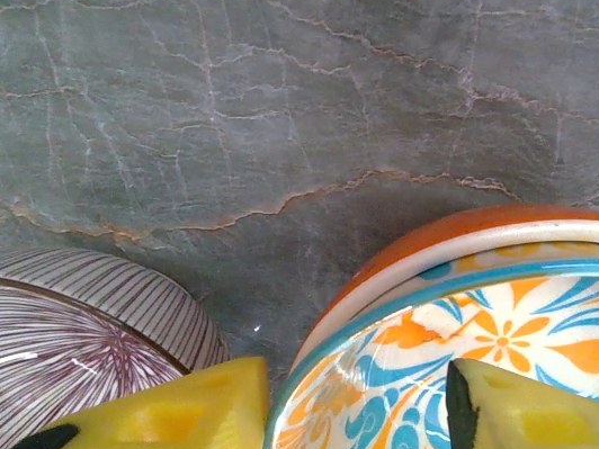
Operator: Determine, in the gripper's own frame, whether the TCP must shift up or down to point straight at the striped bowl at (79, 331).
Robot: down
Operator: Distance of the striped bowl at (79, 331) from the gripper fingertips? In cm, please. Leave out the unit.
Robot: 11.5
